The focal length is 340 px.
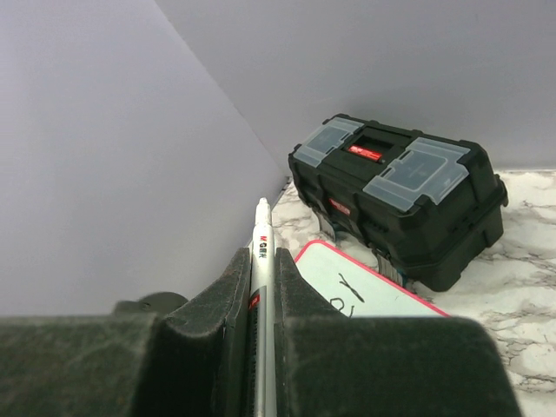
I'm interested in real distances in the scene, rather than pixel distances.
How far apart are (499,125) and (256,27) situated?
549 mm

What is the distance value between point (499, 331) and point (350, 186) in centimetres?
32.2

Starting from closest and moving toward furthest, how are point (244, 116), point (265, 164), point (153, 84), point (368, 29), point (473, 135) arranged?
point (368, 29), point (473, 135), point (153, 84), point (244, 116), point (265, 164)

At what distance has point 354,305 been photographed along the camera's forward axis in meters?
0.560

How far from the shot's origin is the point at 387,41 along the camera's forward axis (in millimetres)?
640

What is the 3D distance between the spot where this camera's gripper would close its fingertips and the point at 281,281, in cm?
4.8

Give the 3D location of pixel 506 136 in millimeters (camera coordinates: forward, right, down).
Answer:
(662, 444, -144)

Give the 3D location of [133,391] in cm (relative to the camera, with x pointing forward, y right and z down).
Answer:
(3.1, -1.3, 1.6)

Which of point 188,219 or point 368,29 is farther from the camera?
point 188,219

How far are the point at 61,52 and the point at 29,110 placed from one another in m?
0.142

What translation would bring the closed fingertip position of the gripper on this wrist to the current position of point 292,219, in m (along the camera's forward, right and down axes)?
(0.828, 0.040, 0.006)

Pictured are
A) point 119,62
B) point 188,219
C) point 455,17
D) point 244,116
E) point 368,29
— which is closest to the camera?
point 455,17

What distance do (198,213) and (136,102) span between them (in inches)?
12.58

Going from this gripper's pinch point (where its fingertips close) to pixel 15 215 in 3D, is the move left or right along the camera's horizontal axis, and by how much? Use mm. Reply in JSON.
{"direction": "left", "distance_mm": 514}

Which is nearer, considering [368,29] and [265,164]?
[368,29]

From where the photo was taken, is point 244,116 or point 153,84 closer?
point 153,84

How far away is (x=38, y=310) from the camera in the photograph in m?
0.695

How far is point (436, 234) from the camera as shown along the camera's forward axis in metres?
0.511

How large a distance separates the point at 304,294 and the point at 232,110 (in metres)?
0.985

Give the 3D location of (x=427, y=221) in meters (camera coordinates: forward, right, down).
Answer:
(0.495, 0.215, 0.016)

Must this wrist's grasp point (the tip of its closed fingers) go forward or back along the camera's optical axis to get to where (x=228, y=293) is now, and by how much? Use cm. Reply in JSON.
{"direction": "back", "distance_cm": 5.5}

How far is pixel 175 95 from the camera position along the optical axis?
888mm

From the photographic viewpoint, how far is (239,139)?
103.4cm

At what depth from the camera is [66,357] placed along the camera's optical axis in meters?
0.033

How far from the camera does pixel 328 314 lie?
76 millimetres

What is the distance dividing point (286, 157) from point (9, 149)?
27.74 inches

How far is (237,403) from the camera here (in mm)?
73
